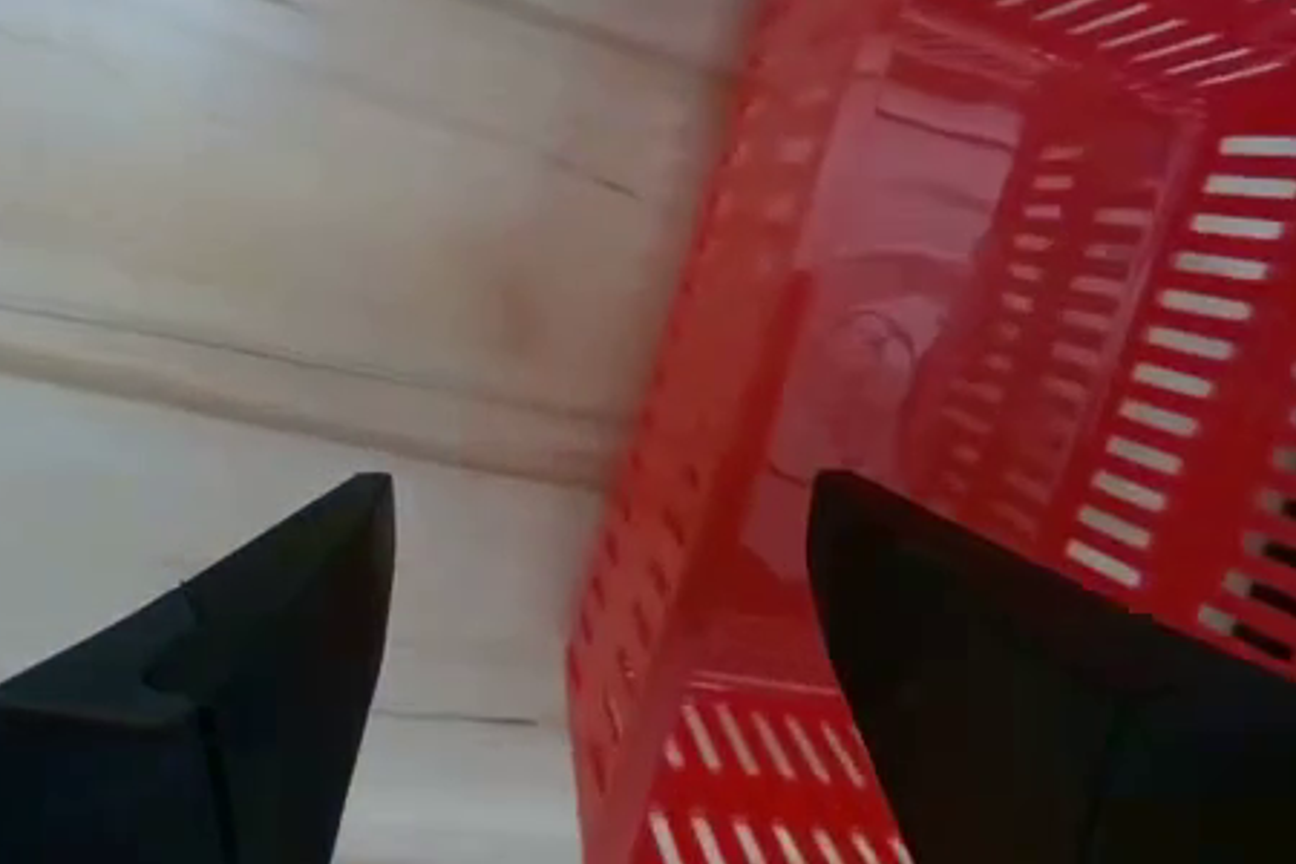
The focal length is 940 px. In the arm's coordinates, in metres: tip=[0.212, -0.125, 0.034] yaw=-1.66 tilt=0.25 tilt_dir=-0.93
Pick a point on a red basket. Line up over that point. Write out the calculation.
Red basket: at (1055, 300)
Going straight down, the gripper lands at: (512, 392)
Gap right in the picture: about 0.109 m
Gap up in the picture: about 0.014 m
Picture right, in the arm's axes = (cos(yaw), sin(yaw)) = (cos(-1.66), sin(-1.66)) = (-0.089, -0.996)
Picture up, in the arm's axes = (-sin(yaw), cos(yaw)) = (0.996, -0.089)
Move = gap right * picture right + gap up * picture up = 0.109 * (-0.089, -0.996) + 0.014 * (0.996, -0.089) = (0.004, -0.110) m
New position = tip + move = (0.212, -0.125) + (0.004, -0.110) = (0.216, -0.235) m
Length of the move = sqrt(0.004^2 + (-0.110)^2) = 0.110 m
Already lined up (within 0.02 m)? 0.110 >= 0.02, so no
